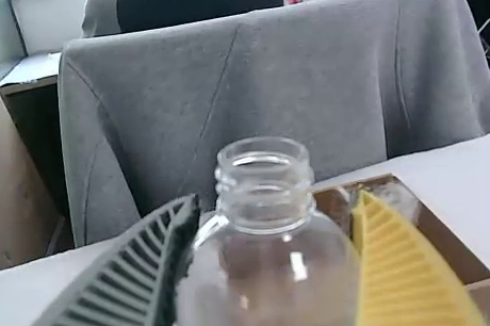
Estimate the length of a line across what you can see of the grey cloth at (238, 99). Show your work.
Physical size: about 49.6 cm
Edges: (64, 147), (476, 34)
Size in pixels = sqrt((476 - 64)^2 + (147 - 34)^2) = 427 px
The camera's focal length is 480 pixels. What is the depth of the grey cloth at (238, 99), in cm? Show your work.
Depth = focal length * physical size / size in pixels = 480 * 49.6 / 427 = 55.8 cm
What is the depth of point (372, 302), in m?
0.089
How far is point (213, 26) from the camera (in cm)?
51.7
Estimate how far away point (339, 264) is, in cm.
10.7
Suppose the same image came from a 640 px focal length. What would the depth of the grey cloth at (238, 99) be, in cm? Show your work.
Depth = focal length * physical size / size in pixels = 640 * 49.6 / 427 = 74.3 cm
